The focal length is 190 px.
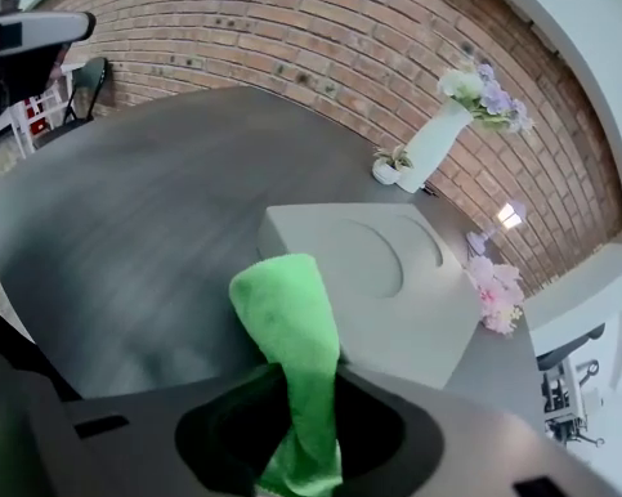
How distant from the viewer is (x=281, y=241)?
0.134 metres

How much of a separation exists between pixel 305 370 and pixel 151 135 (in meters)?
0.370

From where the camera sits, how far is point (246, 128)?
34.2 cm

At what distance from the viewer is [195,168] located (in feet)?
0.721

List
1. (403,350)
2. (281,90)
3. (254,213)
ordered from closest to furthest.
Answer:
(403,350), (254,213), (281,90)

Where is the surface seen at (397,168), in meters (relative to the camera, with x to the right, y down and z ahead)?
(0.178, -0.171, 0.377)

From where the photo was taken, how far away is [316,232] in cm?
15.1

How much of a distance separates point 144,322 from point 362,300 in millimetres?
154

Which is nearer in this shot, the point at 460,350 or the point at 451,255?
the point at 460,350

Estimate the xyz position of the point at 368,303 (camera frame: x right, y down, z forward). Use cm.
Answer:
(4.0, 3.7, 12.8)

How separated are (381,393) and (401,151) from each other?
43.2 centimetres

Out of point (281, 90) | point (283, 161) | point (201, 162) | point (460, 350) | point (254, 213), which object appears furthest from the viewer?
point (281, 90)

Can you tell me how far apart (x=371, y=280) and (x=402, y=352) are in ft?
0.187

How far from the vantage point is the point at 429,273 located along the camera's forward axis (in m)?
0.183

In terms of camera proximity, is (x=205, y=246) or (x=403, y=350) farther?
(x=205, y=246)

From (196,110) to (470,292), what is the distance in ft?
1.872

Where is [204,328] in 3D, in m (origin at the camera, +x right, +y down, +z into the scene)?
(-0.076, 0.056, 0.120)

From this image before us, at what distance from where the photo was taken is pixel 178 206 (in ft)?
0.576

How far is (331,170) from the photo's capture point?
35.0cm

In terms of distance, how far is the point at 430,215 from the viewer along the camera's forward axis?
0.436 metres

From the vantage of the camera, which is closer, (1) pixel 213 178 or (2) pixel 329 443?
(2) pixel 329 443

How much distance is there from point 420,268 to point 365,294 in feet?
0.292

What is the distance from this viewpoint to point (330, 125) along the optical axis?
565mm
